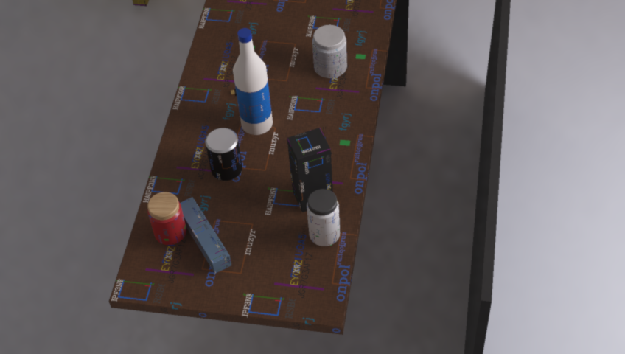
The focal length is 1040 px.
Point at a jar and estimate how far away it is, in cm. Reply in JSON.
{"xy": [329, 51], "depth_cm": 251.0}
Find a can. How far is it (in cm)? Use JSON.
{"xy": [224, 154], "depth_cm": 232.3}
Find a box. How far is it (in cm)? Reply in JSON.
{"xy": [205, 236], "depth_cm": 226.1}
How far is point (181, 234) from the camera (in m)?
2.287
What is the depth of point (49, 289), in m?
3.032
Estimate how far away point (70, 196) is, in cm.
324.0
